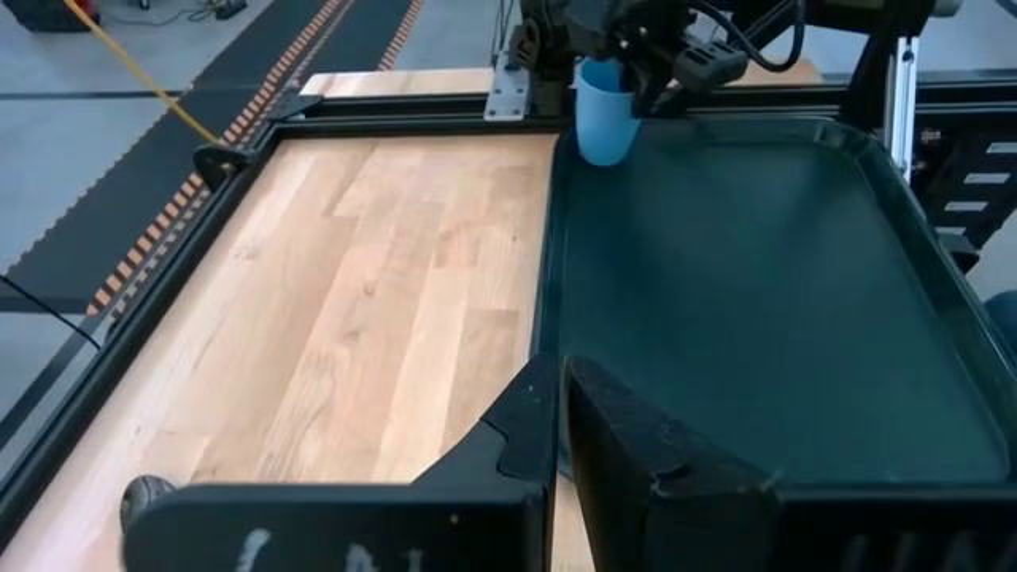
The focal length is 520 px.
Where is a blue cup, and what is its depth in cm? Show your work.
Position in the image: (606, 121)
Edges: (576, 112), (631, 112)
Span in pixels = 631 − 576 = 55 px
Actual span ≈ 5.9 cm
Depth = focal length × actual span / span in pixels = 520 × 5.9 / 55 = 55.8 cm
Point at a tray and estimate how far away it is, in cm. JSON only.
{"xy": [754, 283], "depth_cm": 46.4}
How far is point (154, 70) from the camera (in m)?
2.92
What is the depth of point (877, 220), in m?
0.50
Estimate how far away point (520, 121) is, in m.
0.64
